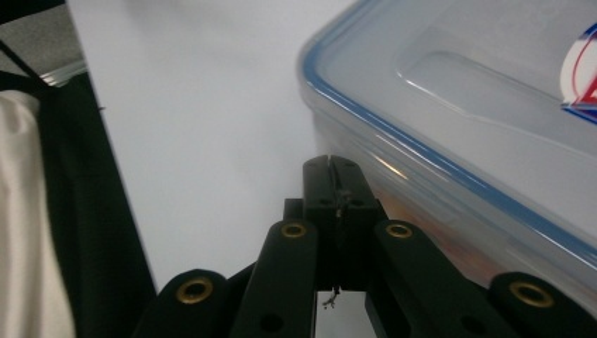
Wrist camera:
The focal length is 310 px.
What distance separates the container @ (479, 148) from the camera (mm)? A rough figure will do.
Answer: 158mm.
Does the gap between the lens and the spot at pixel (368, 223) exceed 54mm?
Answer: Yes.
Which is nearer in depth, the spot at pixel (524, 233) or the spot at pixel (107, 107)?
Answer: The spot at pixel (524, 233).
Work out how far the spot at pixel (494, 179) is from the camera's viewpoint. I need it in mm. A rough figure will do.
Answer: 147mm.
Depth reading at the spot at pixel (95, 180) (mm)? A rough figure will do.
Answer: 177mm.
Range to the spot at pixel (216, 80) (mm)? A rough figure will do.
Answer: 196mm.
